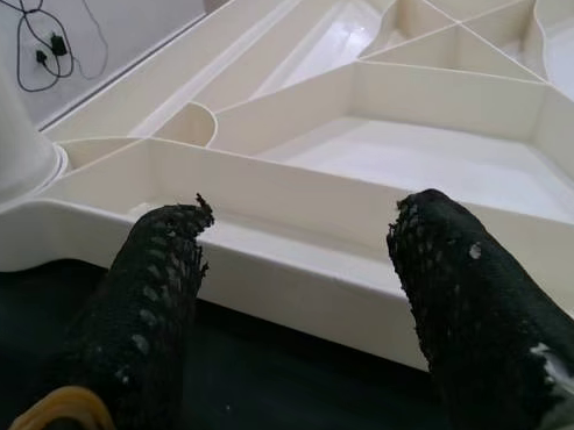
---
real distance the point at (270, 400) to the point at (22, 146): 5.6 inches
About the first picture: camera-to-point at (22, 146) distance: 7.5 inches
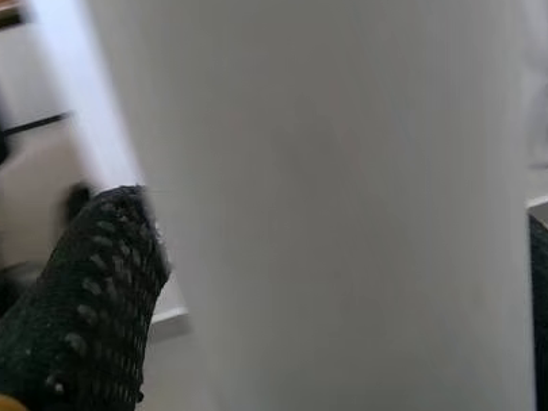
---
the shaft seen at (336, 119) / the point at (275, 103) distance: 0.2 inches
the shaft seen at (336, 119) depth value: 2.0 inches
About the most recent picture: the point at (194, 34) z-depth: 1.9 inches
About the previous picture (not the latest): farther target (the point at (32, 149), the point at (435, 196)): The point at (32, 149)
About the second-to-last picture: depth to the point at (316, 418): 5.8 inches
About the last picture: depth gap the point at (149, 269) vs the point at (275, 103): 1.1 inches
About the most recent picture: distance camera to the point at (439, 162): 2.1 inches
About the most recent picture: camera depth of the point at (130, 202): 3.1 inches
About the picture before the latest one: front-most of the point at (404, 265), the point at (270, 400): The point at (404, 265)
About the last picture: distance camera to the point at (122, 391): 2.6 inches
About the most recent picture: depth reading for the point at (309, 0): 1.8 inches
